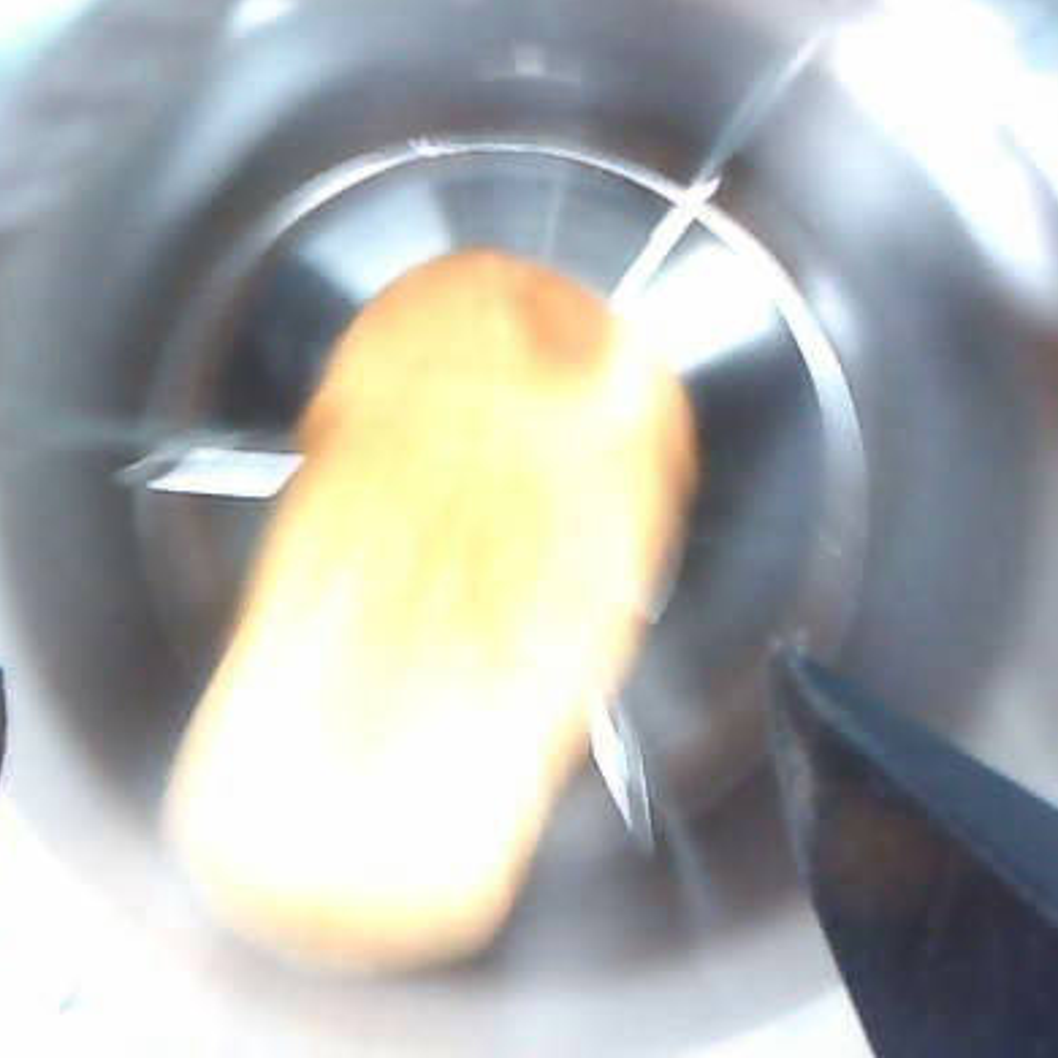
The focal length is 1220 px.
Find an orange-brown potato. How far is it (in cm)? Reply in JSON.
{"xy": [476, 527], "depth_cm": 16.5}
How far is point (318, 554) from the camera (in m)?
0.166
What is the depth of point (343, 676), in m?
0.168
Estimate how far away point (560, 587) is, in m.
0.164
